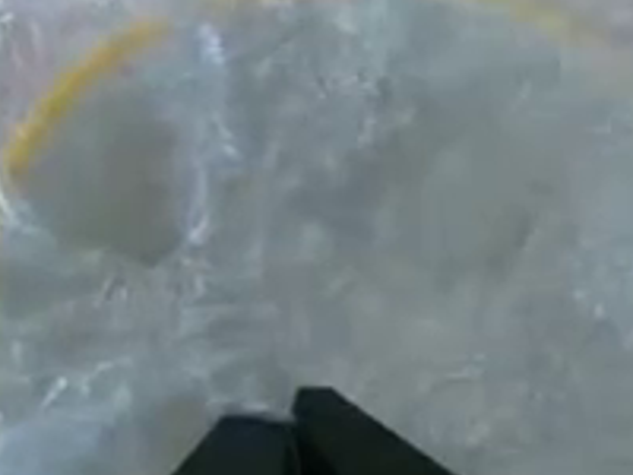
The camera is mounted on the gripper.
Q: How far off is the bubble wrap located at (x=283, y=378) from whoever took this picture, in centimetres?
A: 11 centimetres.
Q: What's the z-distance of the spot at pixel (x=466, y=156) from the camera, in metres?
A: 0.12 metres.
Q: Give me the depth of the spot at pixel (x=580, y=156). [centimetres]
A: 12 centimetres.
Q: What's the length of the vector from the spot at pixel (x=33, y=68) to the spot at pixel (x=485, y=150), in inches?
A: 2 inches.
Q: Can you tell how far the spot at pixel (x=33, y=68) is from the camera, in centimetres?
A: 11 centimetres.
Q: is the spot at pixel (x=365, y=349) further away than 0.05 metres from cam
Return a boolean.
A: True
